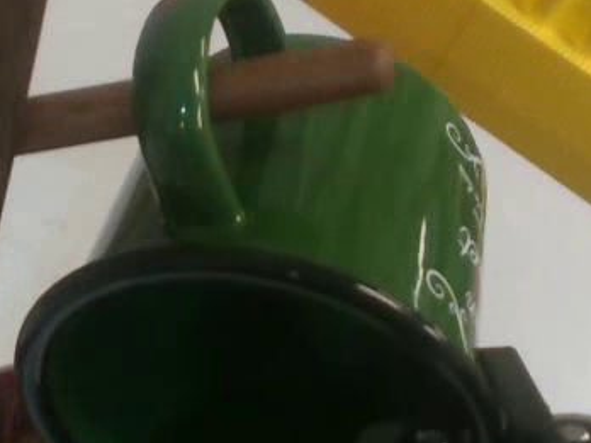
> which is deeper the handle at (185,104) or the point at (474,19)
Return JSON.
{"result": "point at (474,19)"}
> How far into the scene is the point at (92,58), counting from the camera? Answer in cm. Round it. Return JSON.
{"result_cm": 56}
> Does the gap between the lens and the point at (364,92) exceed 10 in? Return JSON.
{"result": false}
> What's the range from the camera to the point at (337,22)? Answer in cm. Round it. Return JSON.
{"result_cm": 97}
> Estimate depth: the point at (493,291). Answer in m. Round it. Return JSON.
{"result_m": 0.56}
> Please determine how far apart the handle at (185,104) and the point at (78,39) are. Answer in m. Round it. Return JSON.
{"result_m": 0.43}
